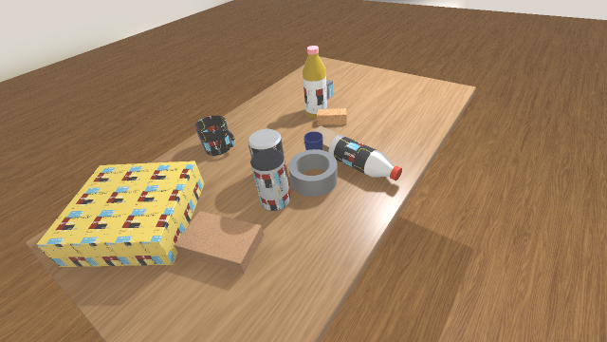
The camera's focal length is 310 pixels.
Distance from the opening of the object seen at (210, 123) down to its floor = 7 centimeters
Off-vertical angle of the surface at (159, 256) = 0°
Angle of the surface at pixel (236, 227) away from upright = 90°
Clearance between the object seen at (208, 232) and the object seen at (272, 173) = 6 centimeters
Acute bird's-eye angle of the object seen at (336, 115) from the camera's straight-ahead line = 81°
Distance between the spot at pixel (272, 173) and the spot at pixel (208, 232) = 17 centimeters
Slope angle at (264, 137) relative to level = 0°
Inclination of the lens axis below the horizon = 41°
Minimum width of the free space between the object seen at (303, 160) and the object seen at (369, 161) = 2 centimeters
